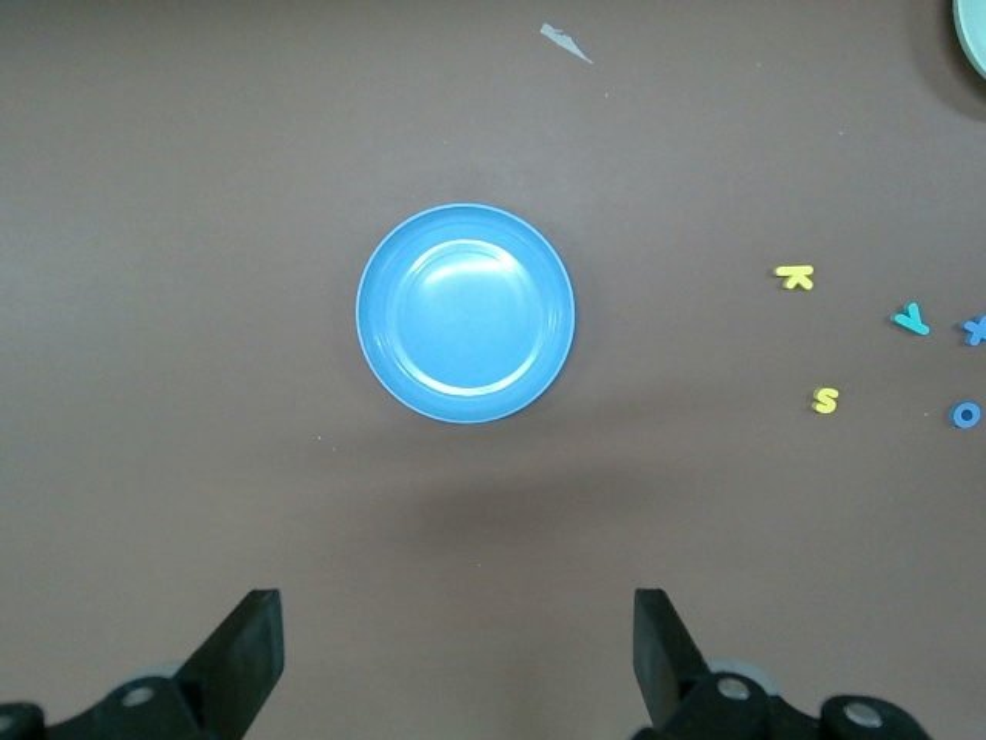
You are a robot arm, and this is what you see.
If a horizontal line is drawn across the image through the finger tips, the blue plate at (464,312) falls above it.
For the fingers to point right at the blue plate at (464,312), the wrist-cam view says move up.
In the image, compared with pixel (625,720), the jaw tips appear higher.
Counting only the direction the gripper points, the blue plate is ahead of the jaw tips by 399 mm.
